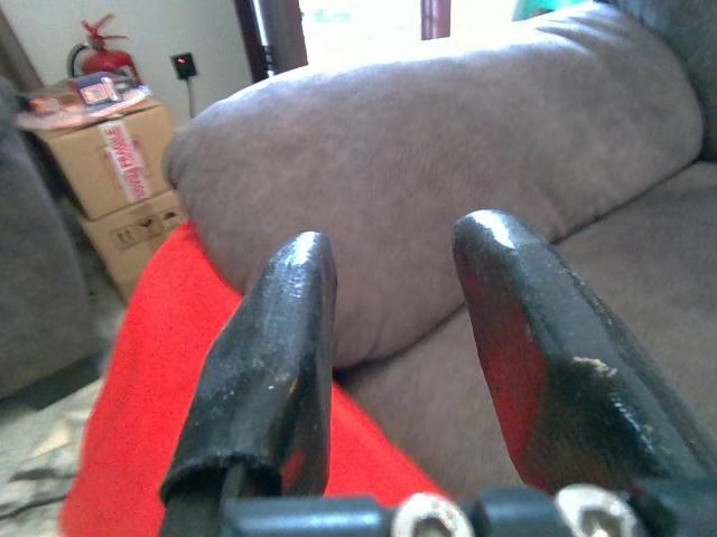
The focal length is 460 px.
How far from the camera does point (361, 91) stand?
0.36 meters

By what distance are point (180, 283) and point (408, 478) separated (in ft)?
0.75

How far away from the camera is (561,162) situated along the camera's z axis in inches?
15.40

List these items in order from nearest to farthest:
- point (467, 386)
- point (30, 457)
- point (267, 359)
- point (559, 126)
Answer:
1. point (267, 359)
2. point (467, 386)
3. point (559, 126)
4. point (30, 457)

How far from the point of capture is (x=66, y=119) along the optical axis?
0.89 meters

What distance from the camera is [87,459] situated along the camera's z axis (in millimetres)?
400

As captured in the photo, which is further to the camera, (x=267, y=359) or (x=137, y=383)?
(x=137, y=383)

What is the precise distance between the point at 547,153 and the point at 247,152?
0.820 ft

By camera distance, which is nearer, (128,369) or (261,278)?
(261,278)

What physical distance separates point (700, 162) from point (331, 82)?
0.43 metres

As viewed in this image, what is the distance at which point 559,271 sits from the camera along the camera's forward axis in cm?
6.8

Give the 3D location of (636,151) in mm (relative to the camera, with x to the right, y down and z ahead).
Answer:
(279, -113, 445)

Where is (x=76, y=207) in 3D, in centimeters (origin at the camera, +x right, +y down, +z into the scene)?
(-59.8, -12.3, 96.0)

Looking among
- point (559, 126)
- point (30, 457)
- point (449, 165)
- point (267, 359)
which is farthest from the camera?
point (30, 457)

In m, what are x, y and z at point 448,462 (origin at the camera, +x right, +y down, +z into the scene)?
(0.054, 0.116, 0.264)

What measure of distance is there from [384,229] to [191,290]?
152 mm

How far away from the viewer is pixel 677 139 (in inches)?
18.94

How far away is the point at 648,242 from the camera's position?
0.37 meters

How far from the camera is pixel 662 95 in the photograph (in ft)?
1.57

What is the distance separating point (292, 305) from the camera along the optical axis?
6.6cm

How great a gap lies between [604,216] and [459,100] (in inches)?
6.96

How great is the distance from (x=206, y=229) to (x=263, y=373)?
29.5 centimetres

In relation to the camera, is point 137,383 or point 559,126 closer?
point 137,383
